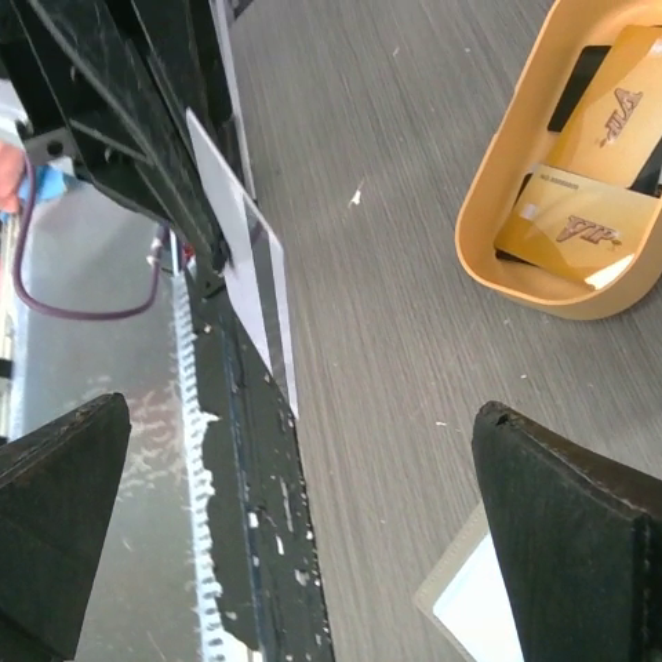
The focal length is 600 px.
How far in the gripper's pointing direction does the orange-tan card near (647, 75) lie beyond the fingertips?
8.9 inches forward.
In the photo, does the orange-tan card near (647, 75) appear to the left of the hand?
No
